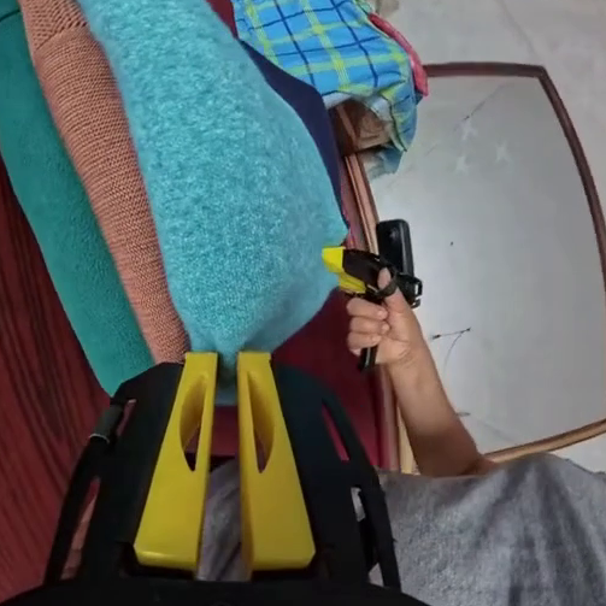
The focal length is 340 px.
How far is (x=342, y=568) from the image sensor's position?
0.056 metres

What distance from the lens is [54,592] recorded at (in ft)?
0.104

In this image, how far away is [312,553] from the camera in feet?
0.192

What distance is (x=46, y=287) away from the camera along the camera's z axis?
8.11 inches

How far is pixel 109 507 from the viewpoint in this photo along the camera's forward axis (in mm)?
55

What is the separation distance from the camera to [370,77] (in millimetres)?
992

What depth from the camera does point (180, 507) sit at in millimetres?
61

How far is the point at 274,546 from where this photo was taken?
5.9cm

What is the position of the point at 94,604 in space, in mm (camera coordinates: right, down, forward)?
(-31, 48, 33)

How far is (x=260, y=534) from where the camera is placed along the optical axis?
0.198 feet
